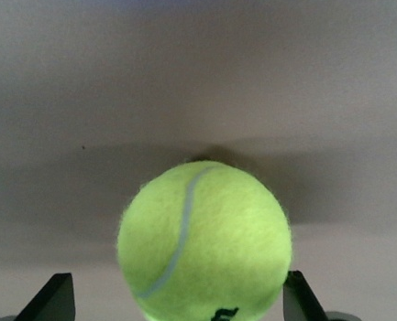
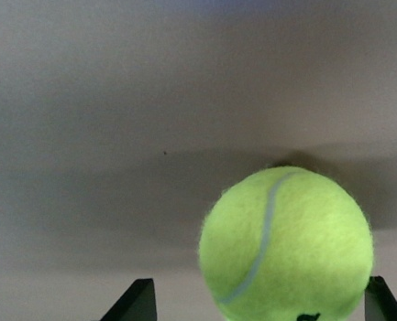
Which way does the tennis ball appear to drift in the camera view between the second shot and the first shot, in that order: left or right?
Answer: left
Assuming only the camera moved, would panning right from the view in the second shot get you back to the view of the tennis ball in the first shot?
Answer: yes
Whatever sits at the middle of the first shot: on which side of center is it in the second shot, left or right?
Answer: right
